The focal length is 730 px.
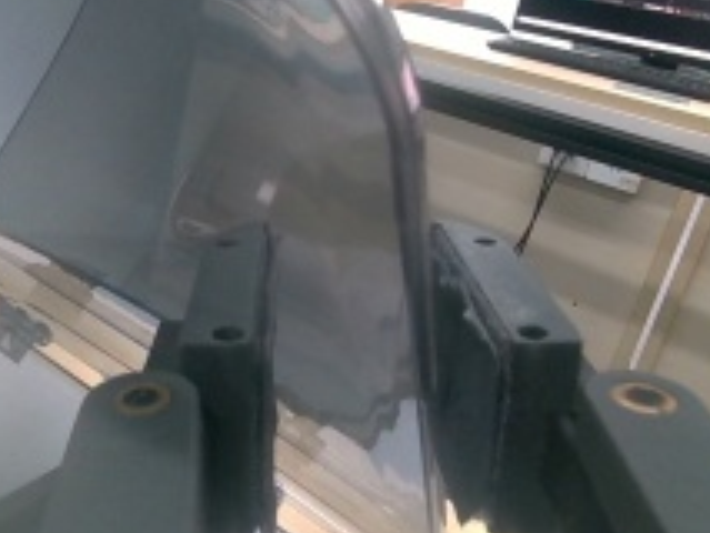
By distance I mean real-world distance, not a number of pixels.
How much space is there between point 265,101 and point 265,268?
22 millimetres

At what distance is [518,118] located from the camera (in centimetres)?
96.0

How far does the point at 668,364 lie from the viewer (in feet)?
4.374

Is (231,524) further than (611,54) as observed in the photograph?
No

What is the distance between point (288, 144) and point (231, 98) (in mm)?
11

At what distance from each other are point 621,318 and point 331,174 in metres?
1.333

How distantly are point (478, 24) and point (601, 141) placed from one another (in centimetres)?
103.1

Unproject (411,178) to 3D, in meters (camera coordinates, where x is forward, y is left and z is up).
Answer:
(0.085, -0.006, 0.010)

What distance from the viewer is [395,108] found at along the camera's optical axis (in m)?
0.082

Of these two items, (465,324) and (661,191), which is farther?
(661,191)

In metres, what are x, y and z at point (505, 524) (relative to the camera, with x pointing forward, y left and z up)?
(0.083, -0.016, -0.029)

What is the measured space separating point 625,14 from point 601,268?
21.76 inches

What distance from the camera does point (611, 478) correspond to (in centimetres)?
6.5

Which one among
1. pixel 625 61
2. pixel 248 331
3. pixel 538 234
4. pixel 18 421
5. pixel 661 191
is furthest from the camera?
pixel 625 61

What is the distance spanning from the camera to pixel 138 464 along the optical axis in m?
0.060

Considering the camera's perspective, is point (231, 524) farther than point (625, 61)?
No

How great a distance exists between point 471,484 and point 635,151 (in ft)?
2.927

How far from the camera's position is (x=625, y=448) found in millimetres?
65

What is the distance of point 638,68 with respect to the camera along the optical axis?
1.468m

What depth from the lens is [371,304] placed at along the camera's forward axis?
0.099 metres

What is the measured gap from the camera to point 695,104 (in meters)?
1.245

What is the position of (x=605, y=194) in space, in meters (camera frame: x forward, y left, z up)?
(1.265, -0.420, 0.123)

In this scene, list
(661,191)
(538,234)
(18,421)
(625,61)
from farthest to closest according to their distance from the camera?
(625,61), (538,234), (661,191), (18,421)
